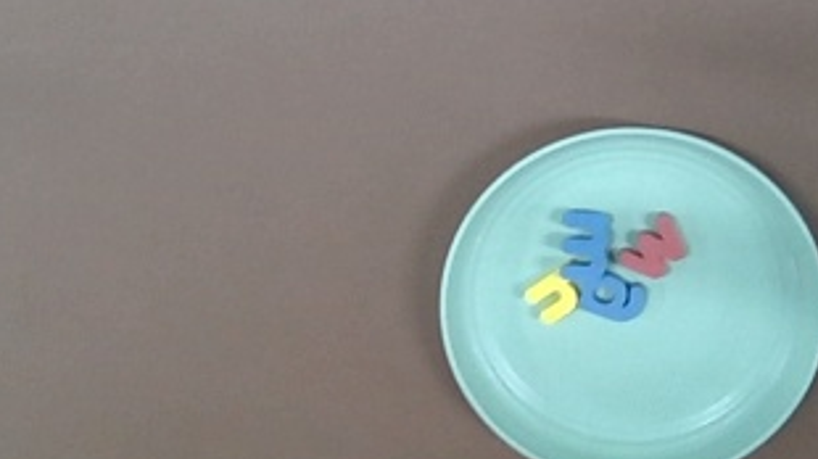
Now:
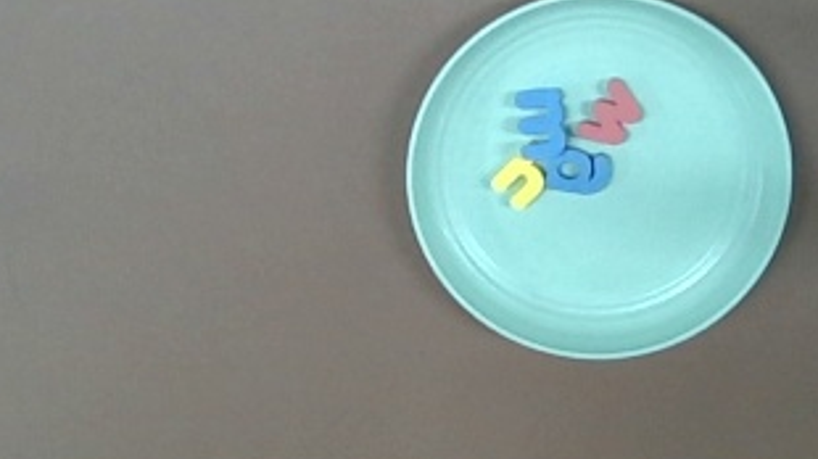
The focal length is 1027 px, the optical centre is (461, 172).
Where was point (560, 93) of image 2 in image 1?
[608, 218]
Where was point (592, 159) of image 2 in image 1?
[629, 287]
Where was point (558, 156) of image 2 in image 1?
[595, 280]
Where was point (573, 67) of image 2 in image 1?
[625, 194]
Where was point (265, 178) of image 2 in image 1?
[299, 257]
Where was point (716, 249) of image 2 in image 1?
[743, 387]
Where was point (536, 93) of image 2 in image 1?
[584, 214]
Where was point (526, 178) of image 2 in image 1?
[560, 294]
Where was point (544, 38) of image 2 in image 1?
[600, 162]
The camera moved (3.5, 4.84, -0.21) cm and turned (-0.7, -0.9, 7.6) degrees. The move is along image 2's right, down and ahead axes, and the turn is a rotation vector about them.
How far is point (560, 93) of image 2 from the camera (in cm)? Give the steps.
In image 1: (608, 218)
Lens distortion: small
Without the rotation = (608, 218) rotated by (0.7, 0.9, -7.6) degrees = (628, 185)
Parallax in y = 185 - 93 = 92 px
Pixels from centre = 185 - 172 = 13 px
Depth = (focal length * move down - pixels from centre * move ahead) / parallax = (1027 * 4.84 - 13 * (-0.21)) / 92 = (4970.68 - (-2.73)) / 92 = 4973.41 / 92 = 54.1 cm
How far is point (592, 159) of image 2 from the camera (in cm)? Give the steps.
In image 1: (629, 287)
Lens distortion: small
Without the rotation = (629, 287) rotated by (0.7, 0.9, -7.6) degrees = (658, 250)
Parallax in y = 250 - 159 = 91 px
Pixels from centre = 250 - 172 = 78 px
Depth = (focal length * move down - pixels from centre * move ahead) / parallax = (1027 * 4.84 - 78 * (-0.21)) / 91 = (4970.68 - (-16.38)) / 91 = 4987.06 / 91 = 54.8 cm
